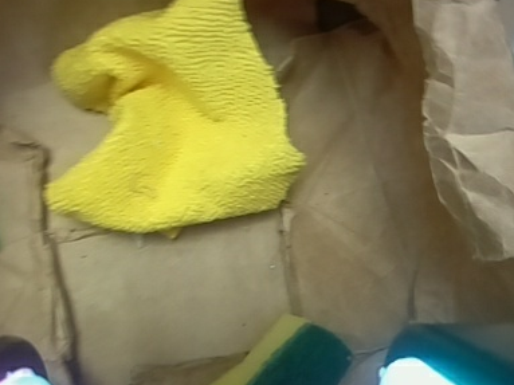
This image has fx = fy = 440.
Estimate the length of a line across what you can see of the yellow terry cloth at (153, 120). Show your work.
True size: about 8.1 cm
Edge pixels: (117, 20), (191, 223)
Size in the image = sqrt((191 - 117)^2 + (223 - 20)^2) = 216 px
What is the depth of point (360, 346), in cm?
20.1
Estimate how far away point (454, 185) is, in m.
0.118
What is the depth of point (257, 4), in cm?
19.8
